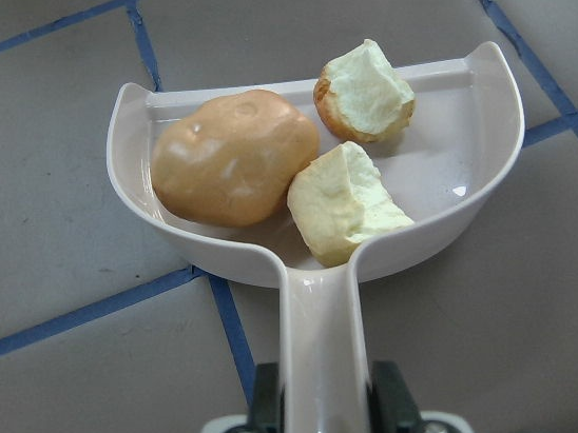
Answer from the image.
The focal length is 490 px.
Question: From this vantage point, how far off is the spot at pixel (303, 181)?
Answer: ~23.6 cm

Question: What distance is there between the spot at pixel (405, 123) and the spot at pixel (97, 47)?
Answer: ~24.4 cm

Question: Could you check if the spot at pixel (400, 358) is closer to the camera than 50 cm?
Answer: yep

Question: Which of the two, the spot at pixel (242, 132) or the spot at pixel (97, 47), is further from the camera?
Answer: the spot at pixel (97, 47)

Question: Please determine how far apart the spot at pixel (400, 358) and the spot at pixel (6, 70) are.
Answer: ~35.5 cm

